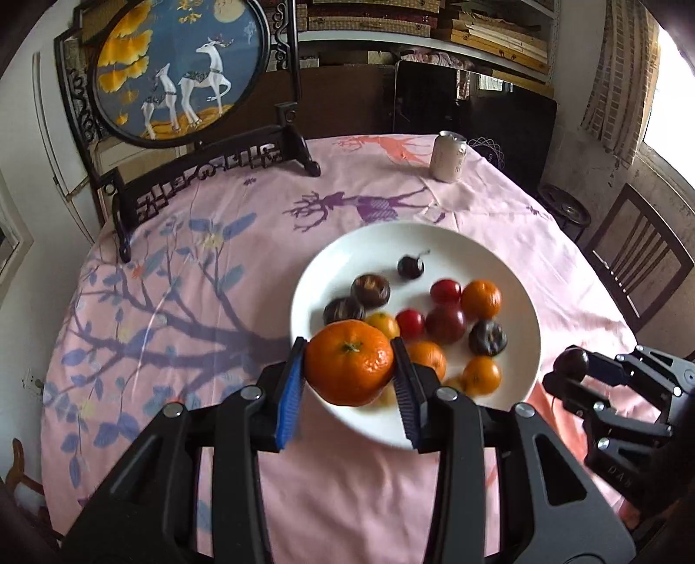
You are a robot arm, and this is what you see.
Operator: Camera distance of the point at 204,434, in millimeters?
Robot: Depth: 61 millimeters.
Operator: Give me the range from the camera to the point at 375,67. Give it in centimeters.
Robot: 85.5 centimeters from the camera.
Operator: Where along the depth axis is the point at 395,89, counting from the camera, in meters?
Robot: Roughly 0.892 meters.
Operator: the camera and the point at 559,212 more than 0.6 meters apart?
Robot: yep
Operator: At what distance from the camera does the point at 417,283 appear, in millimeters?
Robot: 293 millimeters.
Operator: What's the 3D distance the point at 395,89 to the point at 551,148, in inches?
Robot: About 39.0 inches, straight-line.
